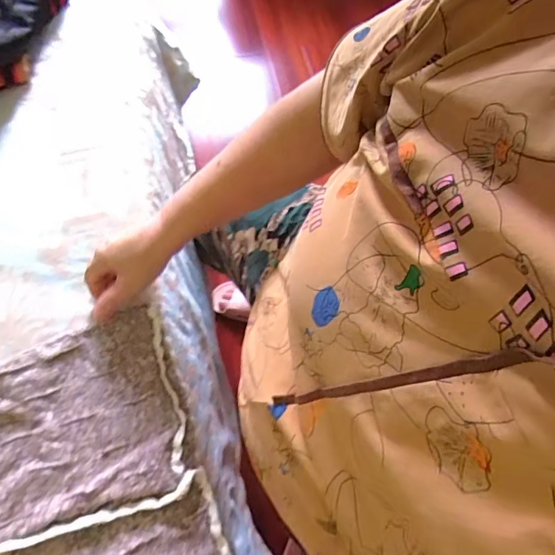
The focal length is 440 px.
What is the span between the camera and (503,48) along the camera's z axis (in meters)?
0.190

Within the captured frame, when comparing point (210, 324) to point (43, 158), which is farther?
point (210, 324)

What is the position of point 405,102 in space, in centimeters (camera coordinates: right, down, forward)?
(6.8, -9.5, 22.9)

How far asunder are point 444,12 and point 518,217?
106 mm

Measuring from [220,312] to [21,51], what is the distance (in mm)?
706

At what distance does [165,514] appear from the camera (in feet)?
1.517

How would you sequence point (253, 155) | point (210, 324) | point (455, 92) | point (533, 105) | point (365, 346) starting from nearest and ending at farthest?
1. point (533, 105)
2. point (455, 92)
3. point (365, 346)
4. point (253, 155)
5. point (210, 324)

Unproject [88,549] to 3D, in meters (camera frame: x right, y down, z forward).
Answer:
(-0.185, 0.262, 0.442)

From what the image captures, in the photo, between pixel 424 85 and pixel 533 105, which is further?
pixel 424 85

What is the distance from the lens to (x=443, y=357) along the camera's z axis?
216 mm

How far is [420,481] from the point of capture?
225 mm

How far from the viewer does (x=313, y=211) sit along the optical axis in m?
0.308

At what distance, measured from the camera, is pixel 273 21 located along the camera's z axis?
160.4cm

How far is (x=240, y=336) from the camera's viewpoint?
3.627 feet

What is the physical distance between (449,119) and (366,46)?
5.98 inches

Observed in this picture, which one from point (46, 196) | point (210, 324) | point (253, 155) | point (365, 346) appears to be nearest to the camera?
point (365, 346)

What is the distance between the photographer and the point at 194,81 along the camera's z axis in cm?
100.3

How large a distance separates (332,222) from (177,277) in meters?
0.364

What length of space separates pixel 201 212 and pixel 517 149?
323 millimetres

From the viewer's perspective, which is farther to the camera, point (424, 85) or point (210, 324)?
point (210, 324)

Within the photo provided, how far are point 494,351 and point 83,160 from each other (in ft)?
1.845

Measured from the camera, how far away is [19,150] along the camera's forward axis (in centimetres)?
59.3

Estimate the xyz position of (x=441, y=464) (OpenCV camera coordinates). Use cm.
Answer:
(7.8, 8.8, 21.9)
